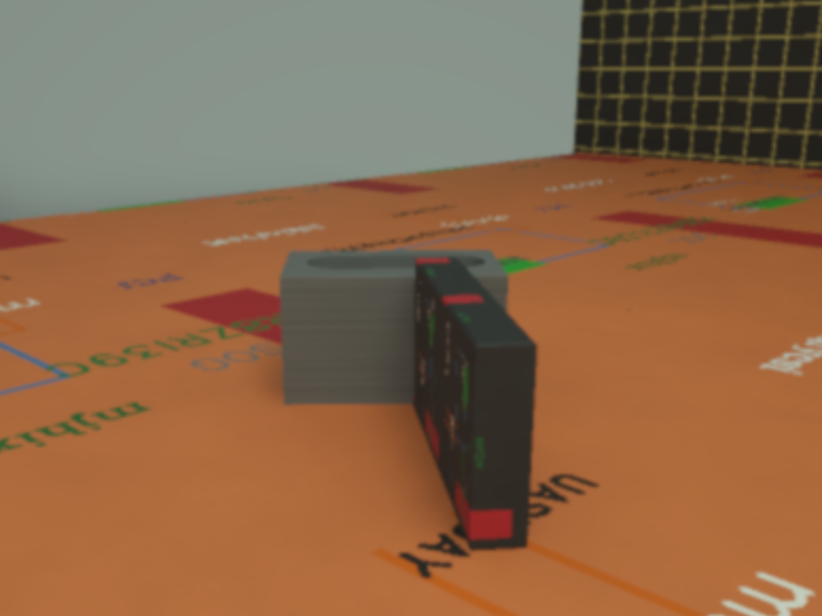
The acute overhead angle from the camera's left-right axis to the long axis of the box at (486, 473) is 82°.
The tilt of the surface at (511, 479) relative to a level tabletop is 90°.
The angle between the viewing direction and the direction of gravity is 76°.
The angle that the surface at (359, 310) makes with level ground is 90°.
